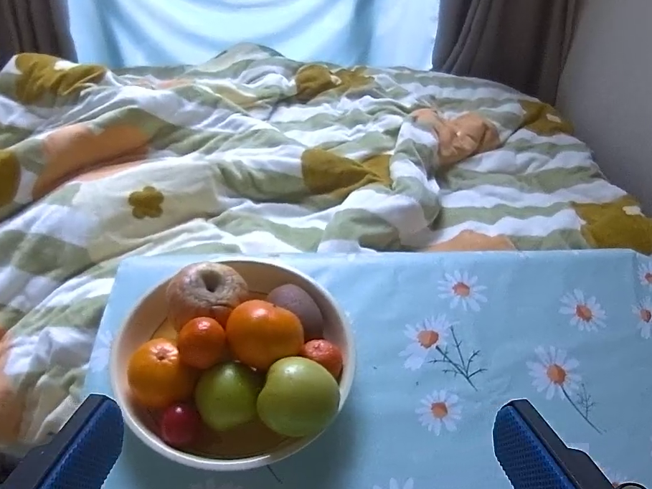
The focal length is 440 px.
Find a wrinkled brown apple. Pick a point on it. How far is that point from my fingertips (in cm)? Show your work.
Where the fingertips would meet: at (310, 388), depth ≈ 13.1 cm
Wrinkled brown apple: at (207, 290), depth ≈ 35.5 cm
Ahead = object depth - fingertip depth = 35.5 - 13.1 = 22.4 cm
Right of the fingertips ≈ -8.4 cm
Down from the fingertips ≈ -2.1 cm
Total distance = √(ahead² + right² + down²) = √(22.4² + (-8.4)² + (-2.1)²) = 24.0 cm
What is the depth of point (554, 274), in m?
0.454
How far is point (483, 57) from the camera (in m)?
1.315
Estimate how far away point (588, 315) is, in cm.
41.2
